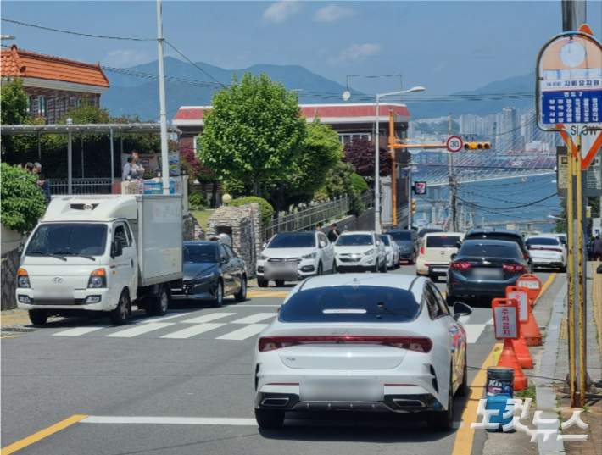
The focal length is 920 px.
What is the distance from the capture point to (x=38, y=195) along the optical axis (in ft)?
81.5

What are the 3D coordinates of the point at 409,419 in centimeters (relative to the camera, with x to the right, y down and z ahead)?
(103, 184, 884)

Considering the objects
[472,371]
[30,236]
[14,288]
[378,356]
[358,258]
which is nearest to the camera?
[378,356]

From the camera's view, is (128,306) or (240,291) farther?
(240,291)

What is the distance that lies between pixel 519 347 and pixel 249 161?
34.0 metres

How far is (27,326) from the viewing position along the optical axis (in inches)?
697

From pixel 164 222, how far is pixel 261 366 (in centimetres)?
1240

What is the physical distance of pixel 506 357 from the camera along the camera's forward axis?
10.2 m

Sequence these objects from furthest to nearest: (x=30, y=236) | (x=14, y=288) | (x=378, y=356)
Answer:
(x=14, y=288) → (x=30, y=236) → (x=378, y=356)

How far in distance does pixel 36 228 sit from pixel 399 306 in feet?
36.7

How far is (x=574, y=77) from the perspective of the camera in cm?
882

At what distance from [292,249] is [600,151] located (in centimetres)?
1536

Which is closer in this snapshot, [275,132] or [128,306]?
[128,306]

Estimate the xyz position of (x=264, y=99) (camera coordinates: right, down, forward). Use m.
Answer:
(-1.78, -6.33, 45.66)

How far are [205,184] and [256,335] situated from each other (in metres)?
46.0

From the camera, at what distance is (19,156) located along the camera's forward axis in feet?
131

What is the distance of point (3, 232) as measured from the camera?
2484cm

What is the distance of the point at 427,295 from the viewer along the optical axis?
9.13 m

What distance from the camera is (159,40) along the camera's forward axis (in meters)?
30.6

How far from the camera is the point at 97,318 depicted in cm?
1920

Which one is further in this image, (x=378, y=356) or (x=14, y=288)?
(x=14, y=288)

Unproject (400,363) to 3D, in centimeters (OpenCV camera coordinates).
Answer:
(84, 115, 775)

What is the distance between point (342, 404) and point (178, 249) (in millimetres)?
13218
